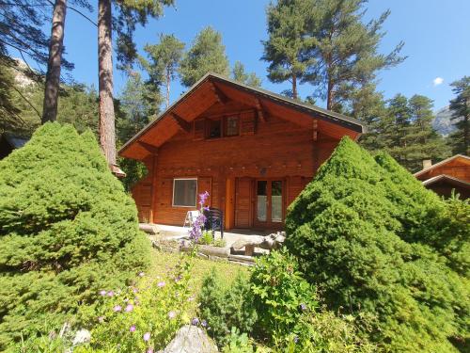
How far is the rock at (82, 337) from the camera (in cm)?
214.9
